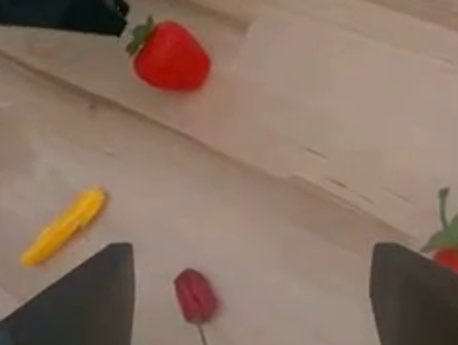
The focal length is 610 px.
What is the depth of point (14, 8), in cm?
31.7
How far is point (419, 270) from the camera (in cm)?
9.2
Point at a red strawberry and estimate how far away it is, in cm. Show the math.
Pixel: (173, 61)
Edge pixels: (133, 39), (206, 75)
Size in pixels = sqrt((206 - 133)^2 + (75 - 39)^2) = 81 px
Actual size: about 4.9 cm
Depth = focal length * actual size / size in pixels = 610 * 4.9 / 81 = 36.9 cm
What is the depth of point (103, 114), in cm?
40.0
